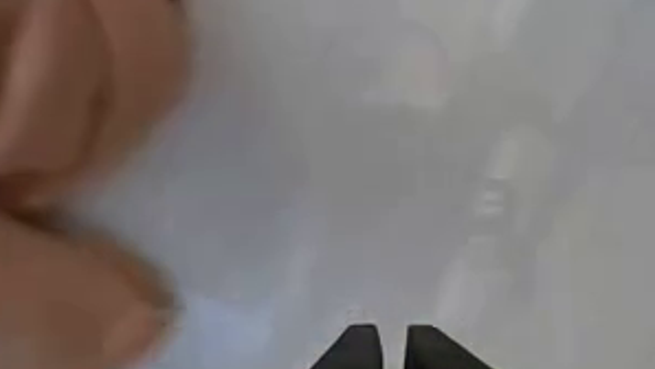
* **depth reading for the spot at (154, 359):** 25.9 cm.
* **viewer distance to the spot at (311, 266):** 25.3 cm.
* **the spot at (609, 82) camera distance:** 24.3 cm.
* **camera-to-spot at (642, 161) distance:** 24.4 cm.
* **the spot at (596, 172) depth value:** 24.5 cm.
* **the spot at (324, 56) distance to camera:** 24.7 cm.
